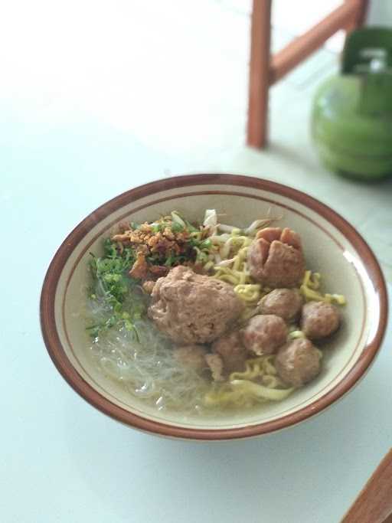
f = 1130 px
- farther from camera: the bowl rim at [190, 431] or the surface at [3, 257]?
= surface at [3, 257]
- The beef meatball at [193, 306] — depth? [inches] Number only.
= 25.9
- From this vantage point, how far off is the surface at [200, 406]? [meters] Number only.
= 0.652
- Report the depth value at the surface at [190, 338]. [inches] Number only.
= 26.2
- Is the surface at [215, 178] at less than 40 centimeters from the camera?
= No.
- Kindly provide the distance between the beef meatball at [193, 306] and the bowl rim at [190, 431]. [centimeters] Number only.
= 8.0
